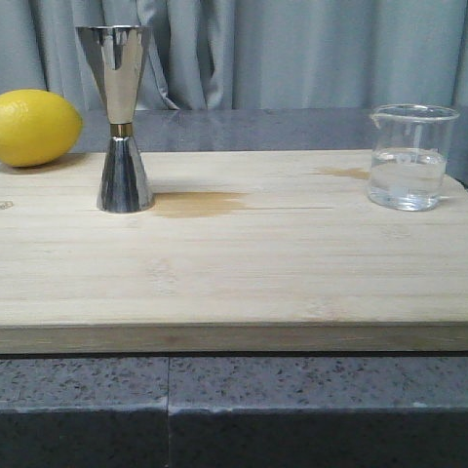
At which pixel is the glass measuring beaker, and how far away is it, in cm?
(408, 168), 30.0 cm
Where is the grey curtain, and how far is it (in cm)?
(196, 55), 73.9 cm
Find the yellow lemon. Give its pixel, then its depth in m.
(21, 128), 0.377 m
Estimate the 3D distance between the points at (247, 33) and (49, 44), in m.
0.312
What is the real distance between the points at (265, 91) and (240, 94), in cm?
4.3
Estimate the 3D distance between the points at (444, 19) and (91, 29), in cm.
52.1
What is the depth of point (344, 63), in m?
0.734
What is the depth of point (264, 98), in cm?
78.9
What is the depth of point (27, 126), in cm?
37.9
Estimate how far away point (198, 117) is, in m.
0.761
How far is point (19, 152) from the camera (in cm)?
38.0
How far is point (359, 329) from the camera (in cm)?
20.3
